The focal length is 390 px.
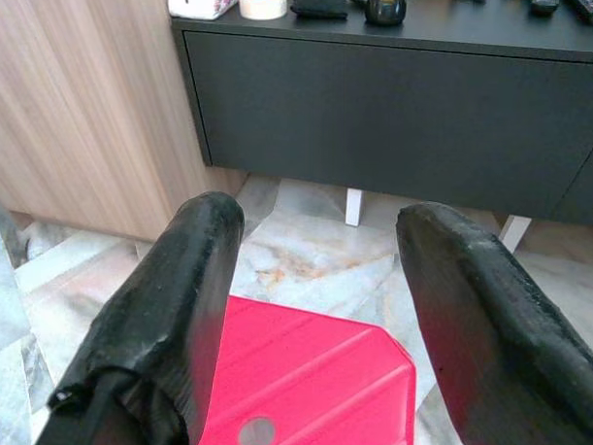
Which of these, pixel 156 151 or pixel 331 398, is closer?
pixel 331 398

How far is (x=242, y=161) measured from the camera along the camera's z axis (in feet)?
3.04

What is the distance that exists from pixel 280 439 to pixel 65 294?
85.3 centimetres

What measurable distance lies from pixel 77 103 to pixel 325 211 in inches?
27.16

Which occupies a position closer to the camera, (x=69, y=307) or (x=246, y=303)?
(x=246, y=303)

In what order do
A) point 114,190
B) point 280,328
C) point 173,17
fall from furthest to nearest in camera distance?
1. point 114,190
2. point 173,17
3. point 280,328

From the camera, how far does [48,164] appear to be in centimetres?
87.1

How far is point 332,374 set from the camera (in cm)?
37.5

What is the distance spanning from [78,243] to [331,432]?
1.00 meters

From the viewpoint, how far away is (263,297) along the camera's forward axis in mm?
956

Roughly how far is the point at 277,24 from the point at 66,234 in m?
0.85

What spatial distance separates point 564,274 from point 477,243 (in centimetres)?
110.0

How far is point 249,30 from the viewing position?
70.2cm

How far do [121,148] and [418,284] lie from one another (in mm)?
785

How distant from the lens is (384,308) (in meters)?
0.93

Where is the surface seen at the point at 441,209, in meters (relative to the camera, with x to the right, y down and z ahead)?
(0.032, -0.003, 0.087)

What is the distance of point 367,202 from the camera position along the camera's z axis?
1.17 meters

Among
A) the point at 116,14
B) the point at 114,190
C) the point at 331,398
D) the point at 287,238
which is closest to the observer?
the point at 331,398

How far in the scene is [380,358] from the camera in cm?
38.6

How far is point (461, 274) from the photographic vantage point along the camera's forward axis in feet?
0.23

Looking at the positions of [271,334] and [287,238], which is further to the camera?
[287,238]

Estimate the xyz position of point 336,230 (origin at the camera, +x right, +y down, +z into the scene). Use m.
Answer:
(0.111, 0.022, 1.104)

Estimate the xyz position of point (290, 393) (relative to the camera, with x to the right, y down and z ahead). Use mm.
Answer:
(-6, 158, 364)
